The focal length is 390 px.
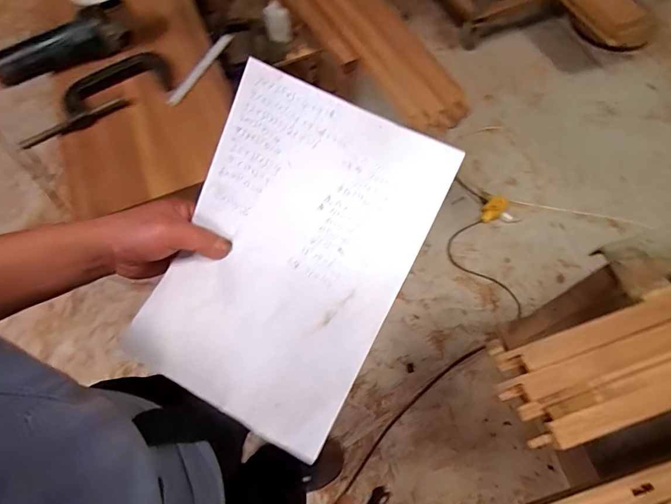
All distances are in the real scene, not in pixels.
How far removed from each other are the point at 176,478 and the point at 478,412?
1.10 metres

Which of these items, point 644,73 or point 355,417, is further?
point 644,73

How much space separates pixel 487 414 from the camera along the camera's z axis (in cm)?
123.2

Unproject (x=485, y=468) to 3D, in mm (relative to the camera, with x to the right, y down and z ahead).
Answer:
(457, 654, 1168)

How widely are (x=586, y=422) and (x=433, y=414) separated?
78.3 centimetres

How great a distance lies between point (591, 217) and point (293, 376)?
1.53m

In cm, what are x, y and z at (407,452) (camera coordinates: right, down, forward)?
(22.6, 61.6, 120.5)

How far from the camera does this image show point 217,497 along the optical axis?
1.301ft

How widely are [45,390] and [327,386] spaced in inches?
7.84

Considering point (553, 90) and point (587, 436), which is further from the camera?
point (553, 90)

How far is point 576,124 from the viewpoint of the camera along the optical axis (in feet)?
5.49

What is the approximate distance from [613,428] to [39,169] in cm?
182.6

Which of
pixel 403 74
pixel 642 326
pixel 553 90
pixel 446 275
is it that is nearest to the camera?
pixel 642 326

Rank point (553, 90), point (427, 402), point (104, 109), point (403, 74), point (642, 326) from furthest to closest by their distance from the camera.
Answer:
point (553, 90)
point (427, 402)
point (403, 74)
point (104, 109)
point (642, 326)

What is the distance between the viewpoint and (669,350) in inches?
21.16

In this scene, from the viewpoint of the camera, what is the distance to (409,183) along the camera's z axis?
0.35 meters

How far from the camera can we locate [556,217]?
1469 mm

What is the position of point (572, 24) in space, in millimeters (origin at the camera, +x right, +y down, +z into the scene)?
(1148, -1095, 1839)

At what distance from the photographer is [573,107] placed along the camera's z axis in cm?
169.4

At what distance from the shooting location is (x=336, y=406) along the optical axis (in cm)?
33.4

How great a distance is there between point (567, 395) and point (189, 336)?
0.50 meters

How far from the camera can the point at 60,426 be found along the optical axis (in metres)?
0.27

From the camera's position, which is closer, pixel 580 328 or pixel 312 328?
pixel 312 328
